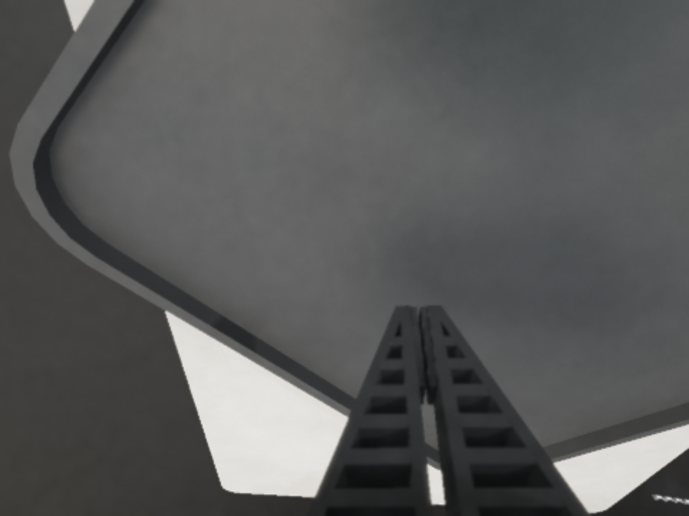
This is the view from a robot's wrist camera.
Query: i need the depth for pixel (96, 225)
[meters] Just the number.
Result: 0.158
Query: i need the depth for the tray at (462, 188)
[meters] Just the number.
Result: 0.137
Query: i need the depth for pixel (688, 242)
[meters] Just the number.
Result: 0.145
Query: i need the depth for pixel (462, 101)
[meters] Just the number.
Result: 0.118
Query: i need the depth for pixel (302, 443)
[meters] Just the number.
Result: 0.270
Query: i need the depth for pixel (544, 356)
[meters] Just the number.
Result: 0.193
